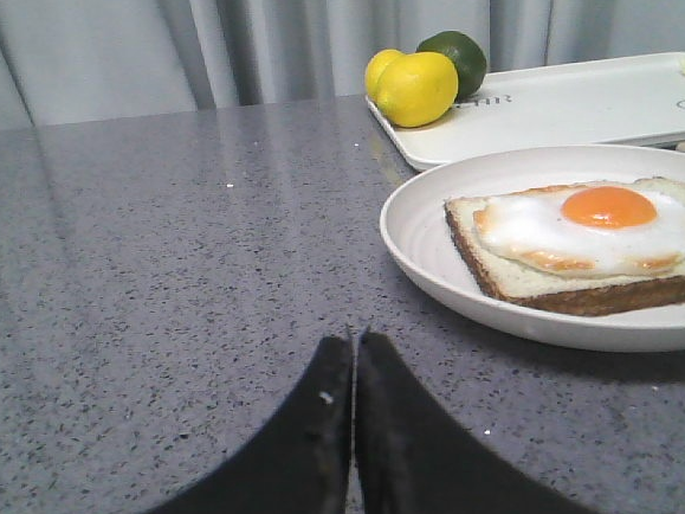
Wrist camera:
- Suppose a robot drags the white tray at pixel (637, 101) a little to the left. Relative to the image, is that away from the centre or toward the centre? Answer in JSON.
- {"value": "toward the centre"}
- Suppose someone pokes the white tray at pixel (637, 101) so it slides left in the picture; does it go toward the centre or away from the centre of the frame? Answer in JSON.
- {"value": "toward the centre"}
